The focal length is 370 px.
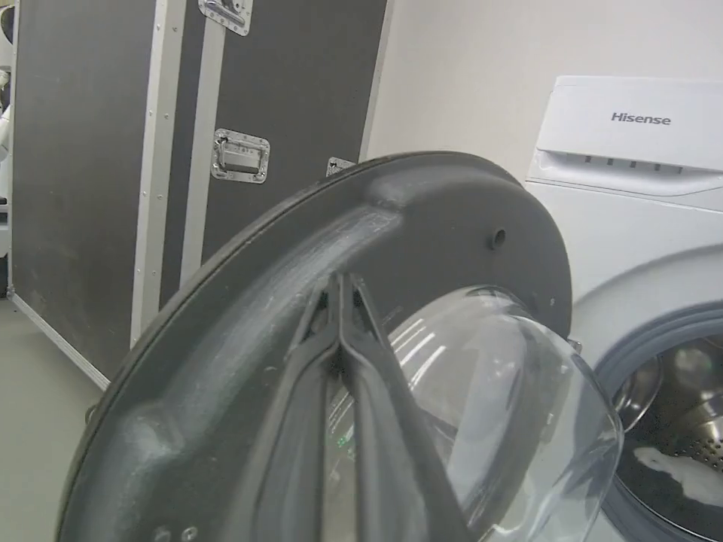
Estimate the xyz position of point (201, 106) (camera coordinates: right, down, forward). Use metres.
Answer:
(-0.309, -0.318, 0.685)

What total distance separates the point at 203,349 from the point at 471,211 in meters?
0.16

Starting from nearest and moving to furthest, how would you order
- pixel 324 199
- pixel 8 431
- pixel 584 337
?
pixel 324 199 < pixel 584 337 < pixel 8 431

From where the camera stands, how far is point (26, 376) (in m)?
1.09

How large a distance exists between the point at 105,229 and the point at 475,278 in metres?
0.81

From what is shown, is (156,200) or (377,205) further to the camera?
(156,200)

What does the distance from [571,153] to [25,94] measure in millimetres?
1335

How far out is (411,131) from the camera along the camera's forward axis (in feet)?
3.63

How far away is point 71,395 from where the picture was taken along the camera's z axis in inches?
41.53

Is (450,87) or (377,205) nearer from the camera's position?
(377,205)

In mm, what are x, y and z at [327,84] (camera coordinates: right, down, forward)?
(-90, -495, 959)

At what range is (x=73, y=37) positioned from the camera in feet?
2.48

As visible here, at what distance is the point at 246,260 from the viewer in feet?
0.49

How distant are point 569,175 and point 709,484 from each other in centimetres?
51.3

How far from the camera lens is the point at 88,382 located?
112.1 centimetres

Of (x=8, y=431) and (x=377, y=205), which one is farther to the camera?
(x=8, y=431)

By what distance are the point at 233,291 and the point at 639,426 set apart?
0.87 m

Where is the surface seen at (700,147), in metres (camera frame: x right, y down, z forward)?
(0.352, -0.128, 0.378)

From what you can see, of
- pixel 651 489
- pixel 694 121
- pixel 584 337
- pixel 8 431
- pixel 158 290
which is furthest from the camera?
pixel 8 431

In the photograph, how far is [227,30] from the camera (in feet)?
2.25

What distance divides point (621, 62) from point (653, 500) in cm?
84.4

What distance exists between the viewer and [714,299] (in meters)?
0.39

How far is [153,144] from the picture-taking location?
63.1 centimetres
